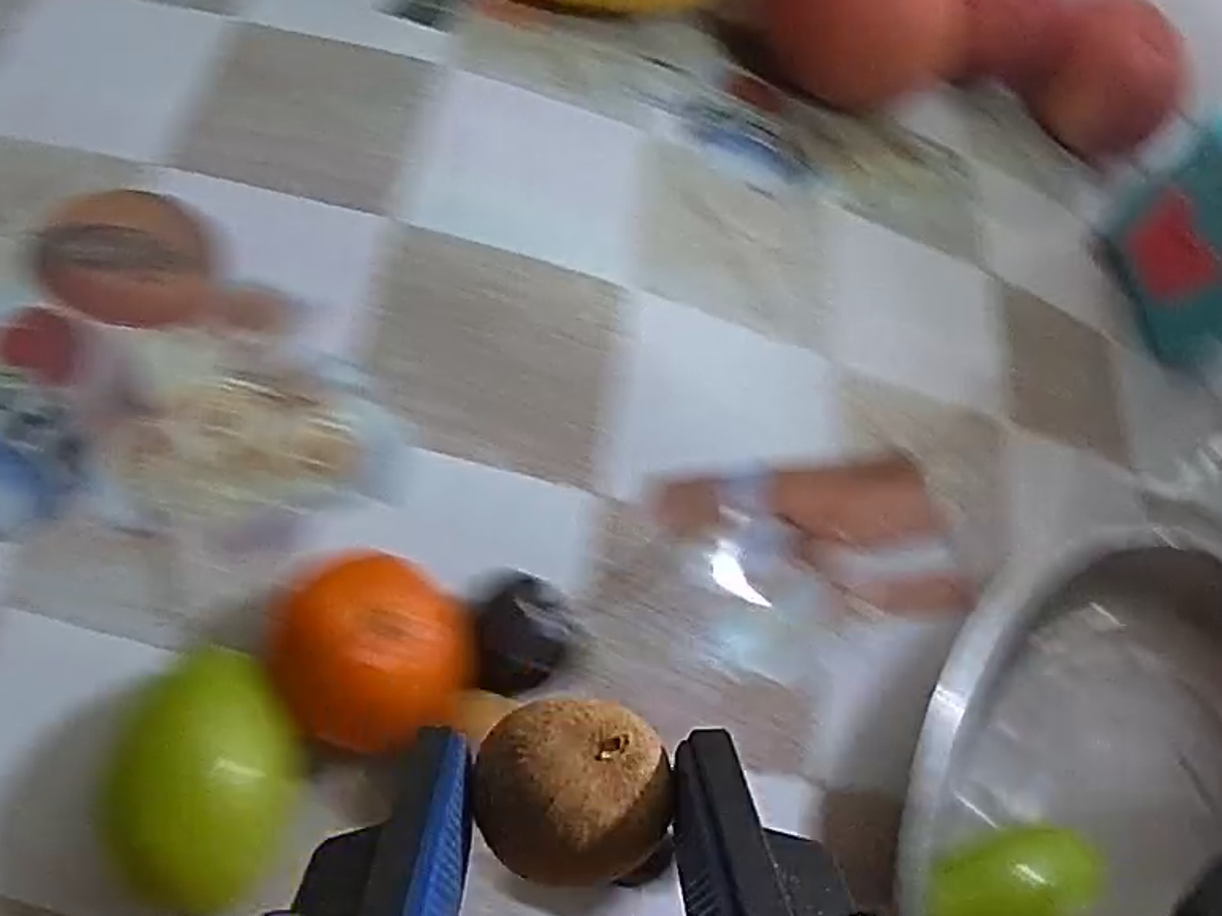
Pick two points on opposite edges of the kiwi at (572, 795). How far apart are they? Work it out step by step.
True span: about 2.3 cm
Edges: (572, 698), (572, 886)
Apparent span = 886 - 698 = 188 px
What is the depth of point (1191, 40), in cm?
39.3
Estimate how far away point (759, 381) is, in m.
0.271
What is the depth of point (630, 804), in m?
0.109
